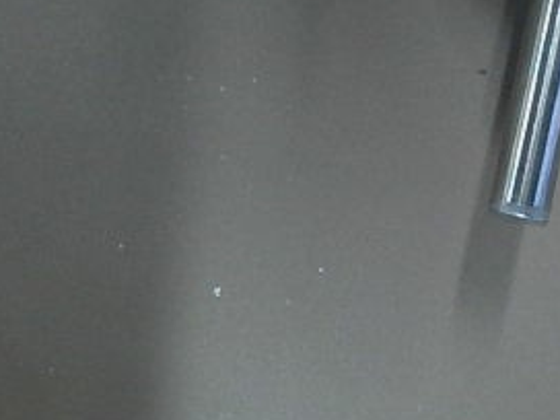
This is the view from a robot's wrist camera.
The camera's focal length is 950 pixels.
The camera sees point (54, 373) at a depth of 14 inches.
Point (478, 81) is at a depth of 13 inches.
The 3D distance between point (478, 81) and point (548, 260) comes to 3 inches.
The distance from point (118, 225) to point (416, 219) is 4 inches.
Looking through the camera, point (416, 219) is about 13 inches away.
